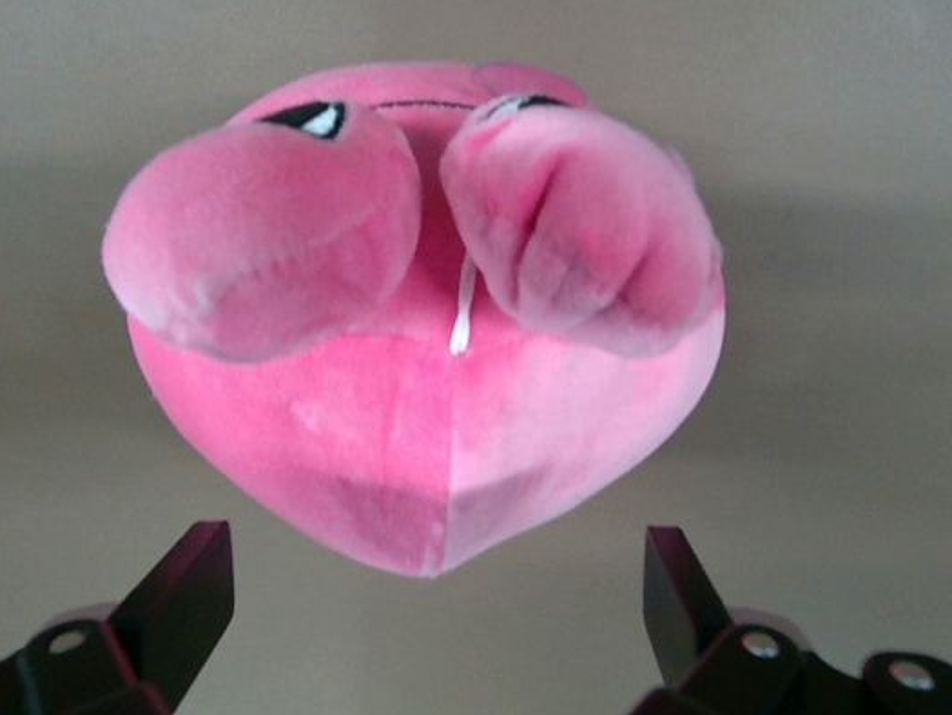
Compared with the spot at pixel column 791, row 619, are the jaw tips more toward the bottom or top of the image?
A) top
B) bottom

A)

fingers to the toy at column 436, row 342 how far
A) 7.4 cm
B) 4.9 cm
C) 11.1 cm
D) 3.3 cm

B)

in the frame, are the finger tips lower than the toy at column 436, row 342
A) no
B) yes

B)

